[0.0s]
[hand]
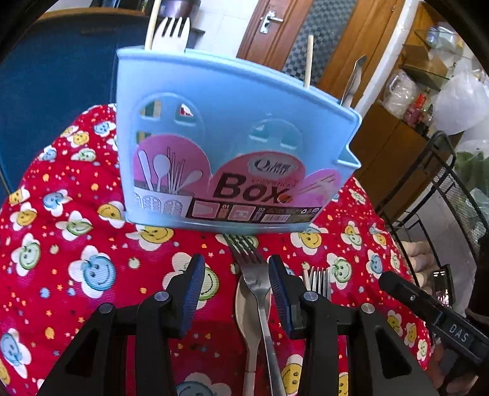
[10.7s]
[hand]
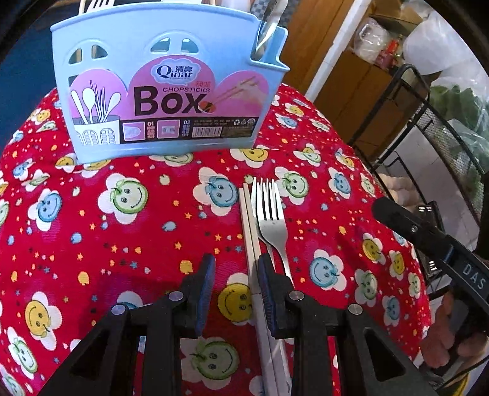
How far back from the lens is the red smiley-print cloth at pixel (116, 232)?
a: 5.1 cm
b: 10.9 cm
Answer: b
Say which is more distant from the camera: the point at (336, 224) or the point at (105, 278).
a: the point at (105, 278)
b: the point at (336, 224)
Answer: b
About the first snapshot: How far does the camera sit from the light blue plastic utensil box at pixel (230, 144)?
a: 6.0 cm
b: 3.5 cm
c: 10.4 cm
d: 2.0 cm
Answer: c
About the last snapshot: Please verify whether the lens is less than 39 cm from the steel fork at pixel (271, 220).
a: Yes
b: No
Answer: a
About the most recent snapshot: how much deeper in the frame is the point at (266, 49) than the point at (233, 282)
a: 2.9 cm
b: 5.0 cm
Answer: a
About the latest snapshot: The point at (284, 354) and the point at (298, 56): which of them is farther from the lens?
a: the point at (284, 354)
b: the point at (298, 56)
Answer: b
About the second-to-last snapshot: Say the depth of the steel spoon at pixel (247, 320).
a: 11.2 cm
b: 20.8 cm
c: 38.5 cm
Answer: a
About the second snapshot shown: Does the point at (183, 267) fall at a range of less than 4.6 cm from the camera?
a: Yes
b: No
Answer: b
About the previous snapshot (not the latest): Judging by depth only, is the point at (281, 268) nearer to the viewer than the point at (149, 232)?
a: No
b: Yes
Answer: b
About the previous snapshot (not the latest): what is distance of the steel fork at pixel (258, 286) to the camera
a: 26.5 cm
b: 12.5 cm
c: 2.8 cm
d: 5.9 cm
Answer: b
